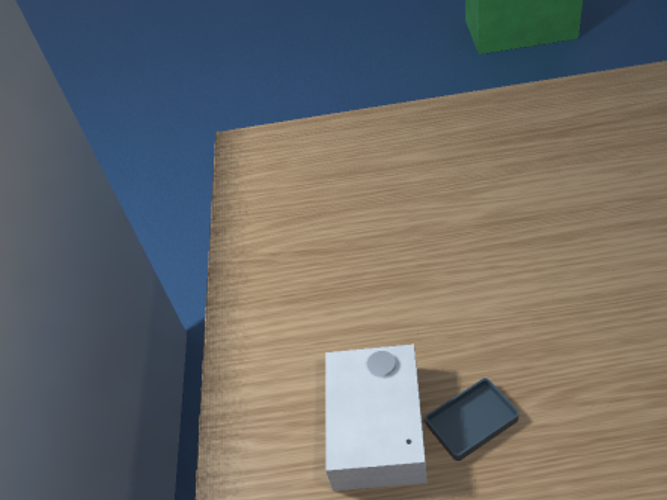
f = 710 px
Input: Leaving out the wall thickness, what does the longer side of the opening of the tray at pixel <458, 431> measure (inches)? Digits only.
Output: 4.0
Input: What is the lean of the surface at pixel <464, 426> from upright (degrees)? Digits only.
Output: 90
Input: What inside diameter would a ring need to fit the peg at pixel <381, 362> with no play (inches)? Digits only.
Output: 1.5
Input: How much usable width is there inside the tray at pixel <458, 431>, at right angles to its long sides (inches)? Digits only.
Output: 2.7
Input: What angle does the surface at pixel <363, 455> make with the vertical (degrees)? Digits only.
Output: 90
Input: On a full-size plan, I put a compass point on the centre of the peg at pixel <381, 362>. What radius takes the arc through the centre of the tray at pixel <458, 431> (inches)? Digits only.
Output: 5.2
